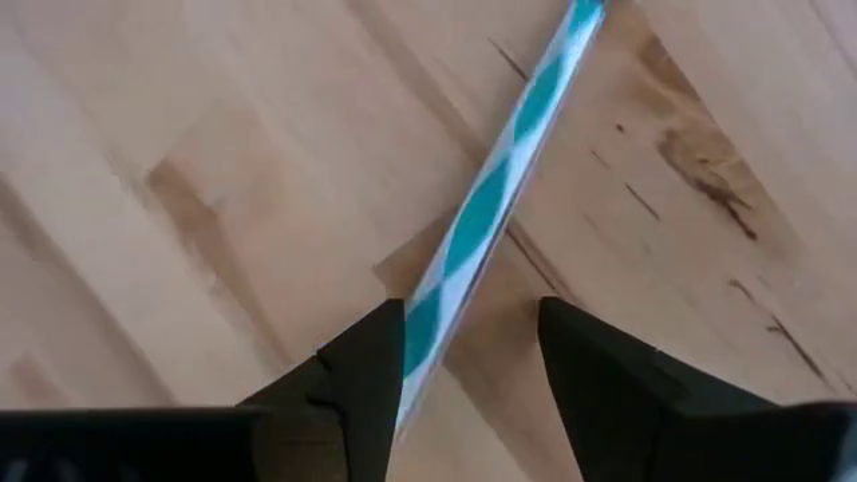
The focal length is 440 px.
Determine the displacement, expressed in the gripper frame, that brings the fingertips to the teal-and-white patterned handle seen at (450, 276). Use a full sentence.
My fingers reach the teal-and-white patterned handle once I move 7 mm left, 8 mm up and 6 mm forward.
